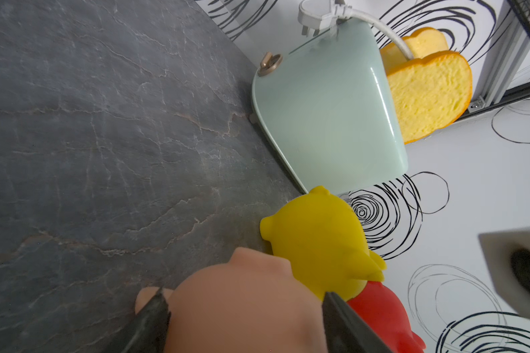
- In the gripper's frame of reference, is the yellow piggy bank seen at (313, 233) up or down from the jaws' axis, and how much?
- down 6.2 cm
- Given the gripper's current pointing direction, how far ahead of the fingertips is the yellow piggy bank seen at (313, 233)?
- ~11.2 cm
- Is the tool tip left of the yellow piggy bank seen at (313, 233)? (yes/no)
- yes
